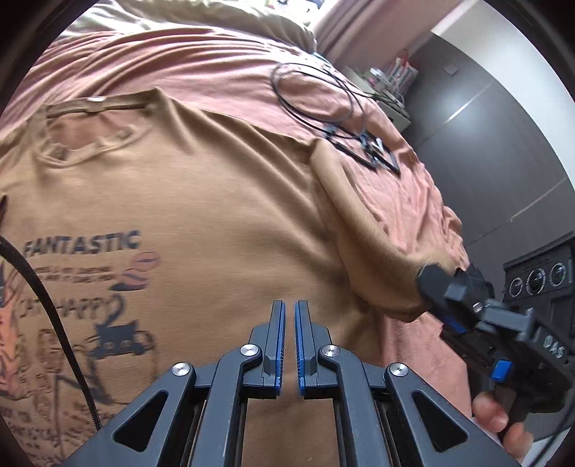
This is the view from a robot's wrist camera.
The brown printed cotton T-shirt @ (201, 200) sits 16.6 centimeters from the camera.
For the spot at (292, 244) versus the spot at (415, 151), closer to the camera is the spot at (292, 244).
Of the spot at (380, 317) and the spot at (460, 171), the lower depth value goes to the spot at (380, 317).
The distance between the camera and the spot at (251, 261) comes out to 16.1 centimeters.
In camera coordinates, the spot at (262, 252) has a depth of 16.9 centimeters.
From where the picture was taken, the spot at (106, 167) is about 13.4 centimeters away.
